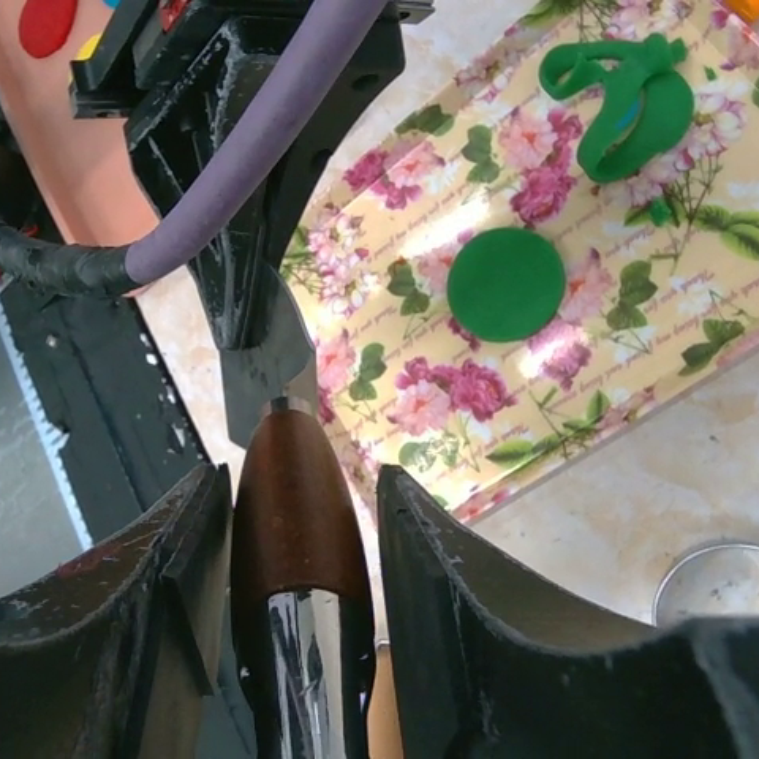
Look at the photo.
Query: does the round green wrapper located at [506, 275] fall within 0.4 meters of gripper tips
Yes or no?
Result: yes
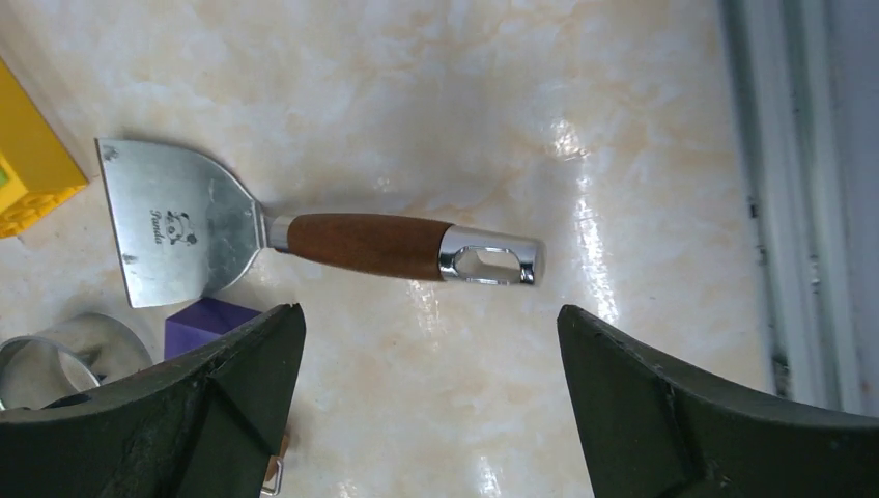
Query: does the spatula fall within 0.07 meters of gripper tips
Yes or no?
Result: no
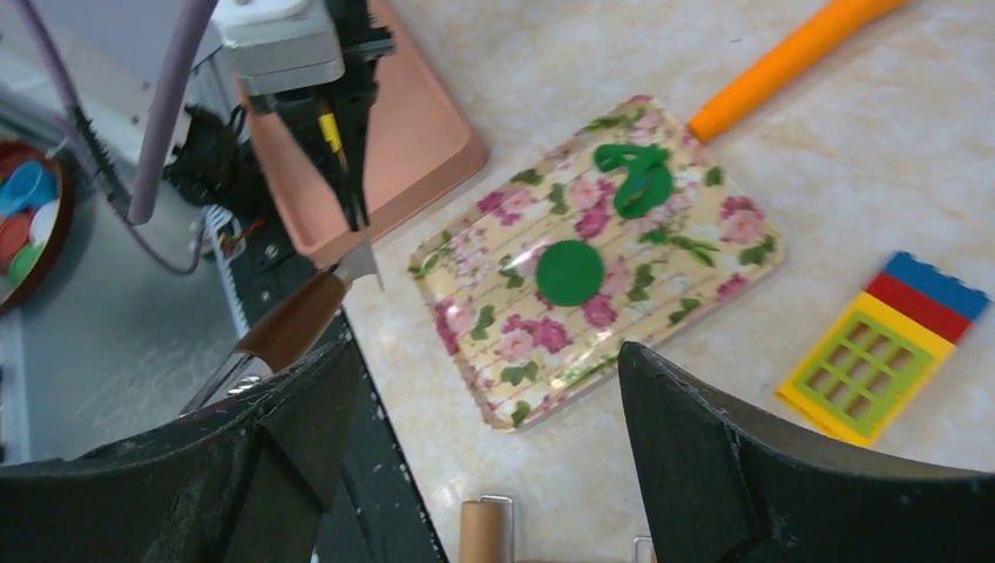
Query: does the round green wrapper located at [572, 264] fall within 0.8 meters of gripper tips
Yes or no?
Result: yes
